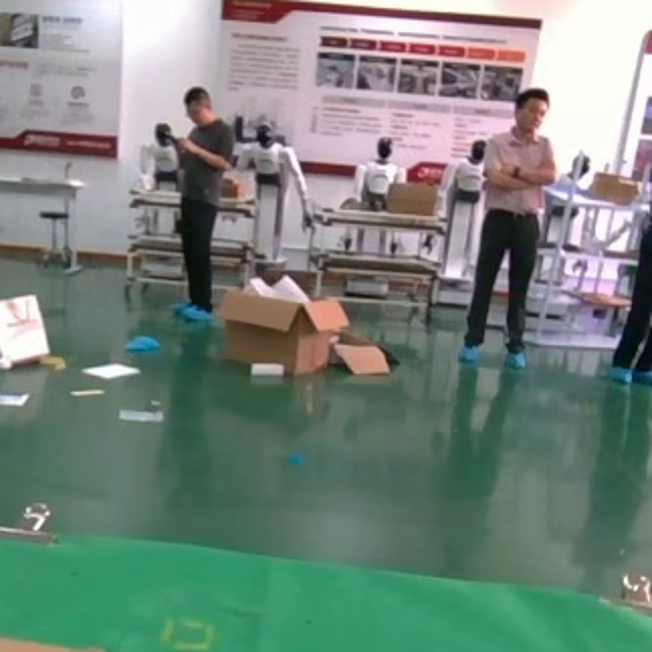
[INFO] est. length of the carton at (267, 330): 0.6 m
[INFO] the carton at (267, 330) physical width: 0.3 m
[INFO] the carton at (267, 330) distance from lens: 4.3 m
